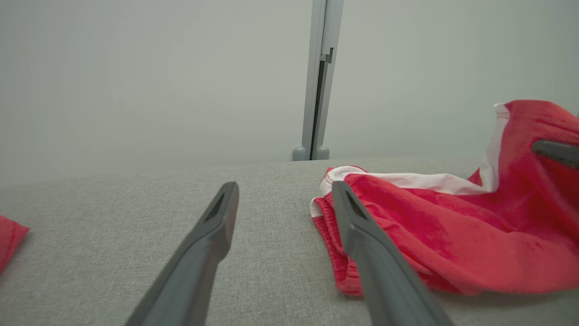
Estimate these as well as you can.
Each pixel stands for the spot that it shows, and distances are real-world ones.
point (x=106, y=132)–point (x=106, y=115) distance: 0.046 m
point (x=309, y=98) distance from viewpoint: 0.637 m
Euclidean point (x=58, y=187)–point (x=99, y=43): 0.355 m
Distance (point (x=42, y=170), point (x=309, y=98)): 0.725 m
